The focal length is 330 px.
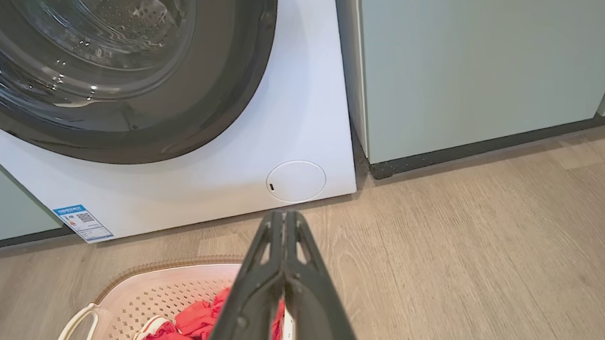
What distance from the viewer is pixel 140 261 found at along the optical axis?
2.241 feet

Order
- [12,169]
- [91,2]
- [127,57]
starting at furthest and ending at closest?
[12,169] → [127,57] → [91,2]

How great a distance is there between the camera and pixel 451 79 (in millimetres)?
536

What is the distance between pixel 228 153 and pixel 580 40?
1.902ft

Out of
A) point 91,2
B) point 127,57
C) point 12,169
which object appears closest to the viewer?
point 91,2

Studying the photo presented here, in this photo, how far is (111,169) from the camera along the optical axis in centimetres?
56.5

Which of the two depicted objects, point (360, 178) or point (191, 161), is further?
point (360, 178)

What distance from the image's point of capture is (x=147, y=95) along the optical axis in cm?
46.8

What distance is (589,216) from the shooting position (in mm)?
578

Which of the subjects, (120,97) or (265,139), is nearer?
(120,97)

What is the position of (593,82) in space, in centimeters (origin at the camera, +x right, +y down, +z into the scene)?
(48.9, -14.8, 57.4)

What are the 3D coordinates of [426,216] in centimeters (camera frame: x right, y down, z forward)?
(23.0, 8.6, 63.7)

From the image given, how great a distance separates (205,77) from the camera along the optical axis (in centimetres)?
44.0

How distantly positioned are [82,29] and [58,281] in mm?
562

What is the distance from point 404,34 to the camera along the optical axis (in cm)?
47.5

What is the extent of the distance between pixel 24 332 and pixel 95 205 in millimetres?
292

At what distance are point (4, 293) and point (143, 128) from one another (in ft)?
1.95

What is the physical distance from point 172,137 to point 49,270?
527 millimetres

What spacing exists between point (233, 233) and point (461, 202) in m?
0.45

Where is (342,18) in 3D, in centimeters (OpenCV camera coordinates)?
(5.6, -21.3, 46.8)

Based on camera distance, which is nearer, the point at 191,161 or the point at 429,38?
the point at 429,38

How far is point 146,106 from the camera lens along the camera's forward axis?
1.550 ft

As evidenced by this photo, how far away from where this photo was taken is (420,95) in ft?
1.80
